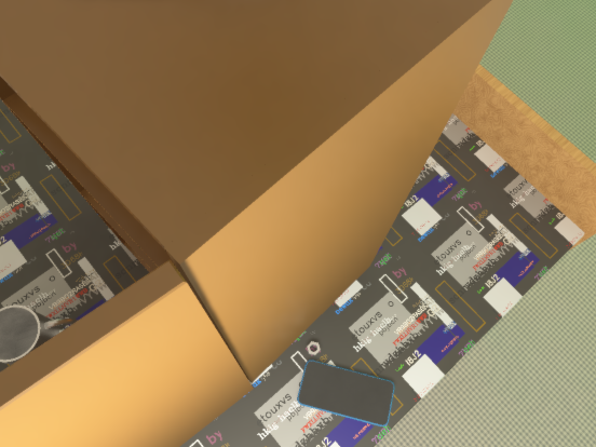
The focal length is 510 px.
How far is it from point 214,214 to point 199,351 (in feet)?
0.49

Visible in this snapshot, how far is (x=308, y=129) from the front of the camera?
26.5cm

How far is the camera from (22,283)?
85.7cm

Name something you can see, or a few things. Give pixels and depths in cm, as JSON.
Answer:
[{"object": "mug", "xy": [17, 333], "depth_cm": 81.6}, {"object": "phone", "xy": [346, 393], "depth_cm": 79.7}]

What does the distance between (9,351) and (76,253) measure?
182mm

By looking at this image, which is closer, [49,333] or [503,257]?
[49,333]

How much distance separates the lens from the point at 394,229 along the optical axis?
0.92 meters

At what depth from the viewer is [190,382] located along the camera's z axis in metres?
0.43

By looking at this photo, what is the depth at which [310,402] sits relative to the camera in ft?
2.59

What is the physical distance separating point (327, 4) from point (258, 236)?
140 mm

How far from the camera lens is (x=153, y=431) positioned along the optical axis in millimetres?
499

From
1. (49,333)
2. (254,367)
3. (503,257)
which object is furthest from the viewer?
(503,257)

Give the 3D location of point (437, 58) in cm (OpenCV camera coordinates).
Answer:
(8.4, -9.9, 30.6)

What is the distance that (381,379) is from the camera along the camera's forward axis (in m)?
0.81

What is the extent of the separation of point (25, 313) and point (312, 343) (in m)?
0.44

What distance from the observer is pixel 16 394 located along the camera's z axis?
0.694 feet

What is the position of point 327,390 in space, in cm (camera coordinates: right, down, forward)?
(4.7, 26.3, 79.8)

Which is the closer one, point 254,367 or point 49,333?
point 254,367
